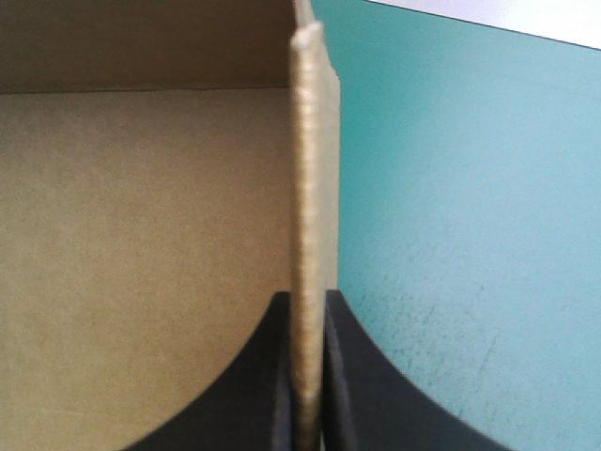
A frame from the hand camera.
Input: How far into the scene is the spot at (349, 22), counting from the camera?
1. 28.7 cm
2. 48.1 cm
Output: 2
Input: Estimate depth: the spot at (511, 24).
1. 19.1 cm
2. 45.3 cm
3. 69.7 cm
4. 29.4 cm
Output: 2
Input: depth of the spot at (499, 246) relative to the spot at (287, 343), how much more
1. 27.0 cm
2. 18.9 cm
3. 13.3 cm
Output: 1
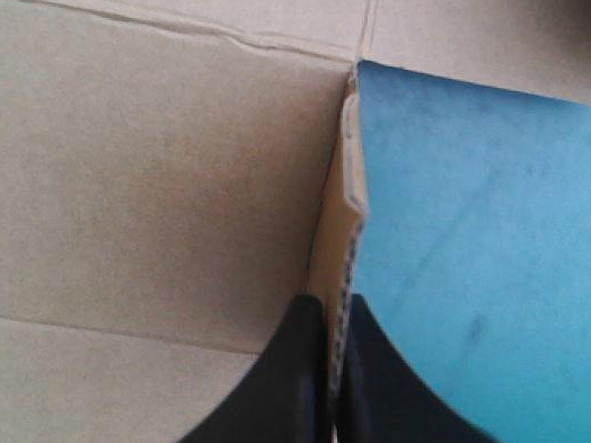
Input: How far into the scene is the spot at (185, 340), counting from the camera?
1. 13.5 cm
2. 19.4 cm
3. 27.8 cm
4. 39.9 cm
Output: 2
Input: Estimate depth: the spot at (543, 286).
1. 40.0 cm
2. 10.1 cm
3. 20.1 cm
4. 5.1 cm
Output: 3
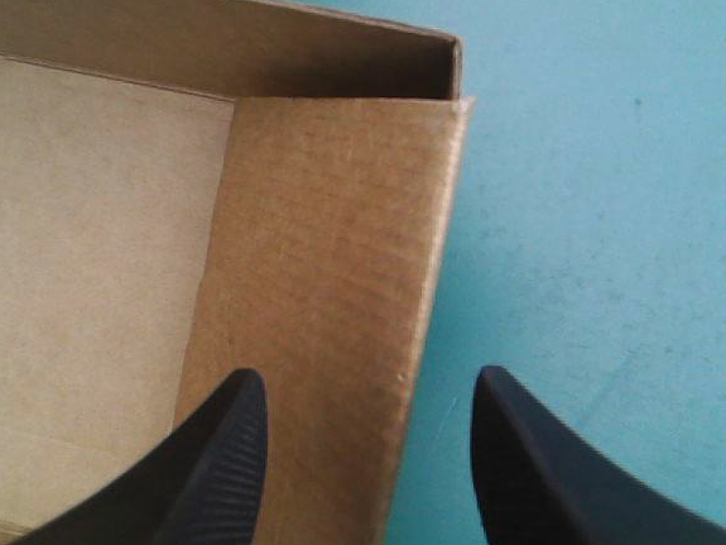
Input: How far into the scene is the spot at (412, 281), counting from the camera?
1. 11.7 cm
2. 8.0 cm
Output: 1
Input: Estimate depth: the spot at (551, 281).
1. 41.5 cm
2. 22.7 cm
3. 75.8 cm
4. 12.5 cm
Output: 2
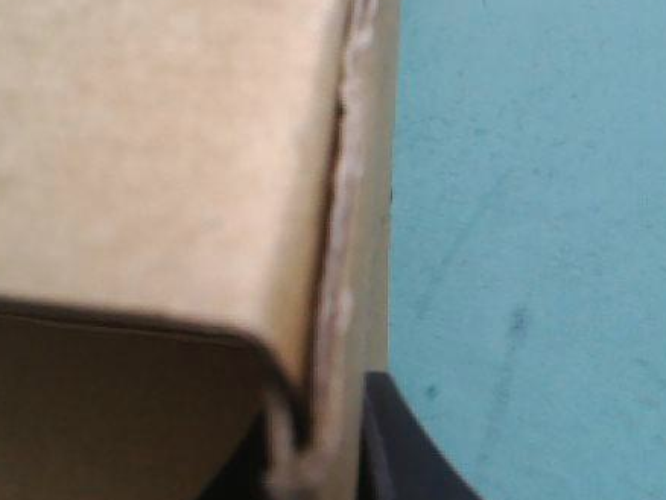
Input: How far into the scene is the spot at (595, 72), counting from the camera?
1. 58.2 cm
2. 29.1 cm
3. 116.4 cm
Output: 2
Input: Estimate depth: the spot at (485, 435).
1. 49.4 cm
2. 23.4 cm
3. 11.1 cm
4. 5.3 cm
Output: 2
